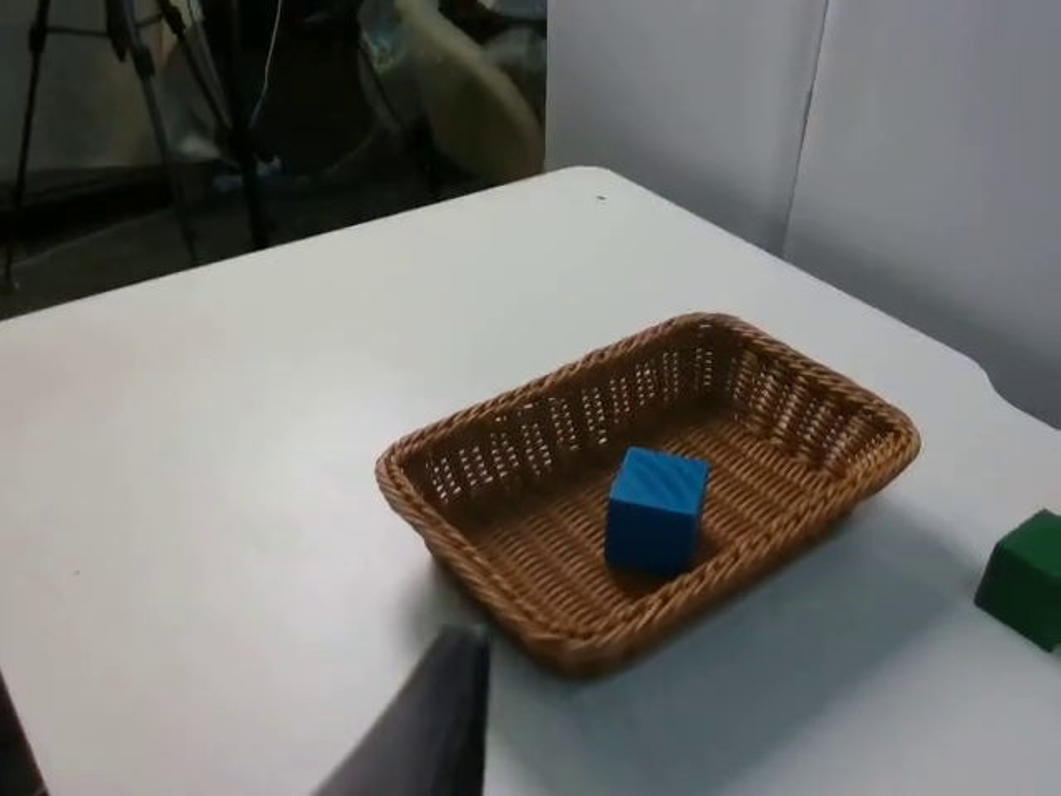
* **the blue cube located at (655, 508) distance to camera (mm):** 559
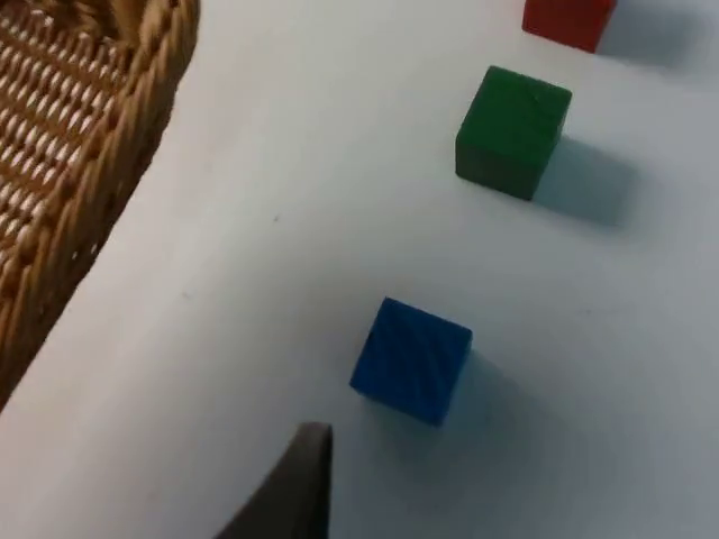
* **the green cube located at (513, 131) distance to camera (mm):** 389
